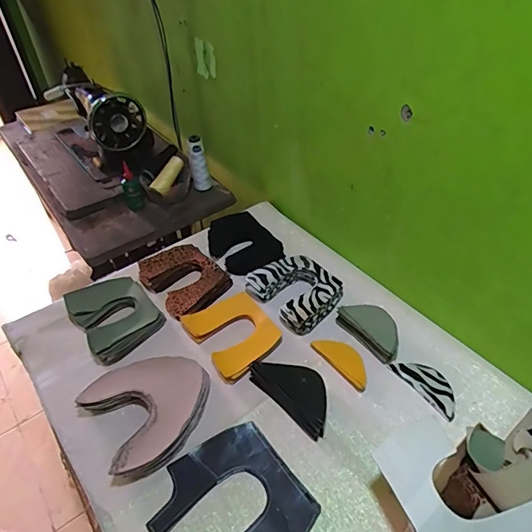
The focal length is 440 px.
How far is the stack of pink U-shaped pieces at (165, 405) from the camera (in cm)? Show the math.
Endpoints: (85, 410), (193, 359)
Real size ≈ 17.8 cm
Size in the image = √((193 - 85)² + (410 - 359)²) = 119 px
Depth = focal length × real size / size in the image = 440 × 17.8 / 119 = 65.8 cm
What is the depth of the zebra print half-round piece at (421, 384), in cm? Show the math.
Endpoints: (391, 363), (453, 419)
Real size ≈ 13.0 cm
Size in the image = √((453 - 391)² + (419 - 363)²) = 84 px
Depth = focal length × real size / size in the image = 440 × 13.0 / 84 = 68.1 cm
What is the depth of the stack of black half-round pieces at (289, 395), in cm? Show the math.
Endpoints: (250, 366), (323, 436)
Real size ≈ 15.4 cm
Size in the image = √((323 - 250)² + (436 - 366)²) = 101 px
Depth = focal length × real size / size in the image = 440 × 15.4 / 101 = 67.1 cm
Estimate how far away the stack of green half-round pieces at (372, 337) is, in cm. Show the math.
Endpoints: (338, 308), (396, 358)
Real size ≈ 13.0 cm
Size in the image = √((396 - 338)² + (358 - 308)²) = 77 px
Depth = focal length × real size / size in the image = 440 × 13.0 / 77 = 74.3 cm
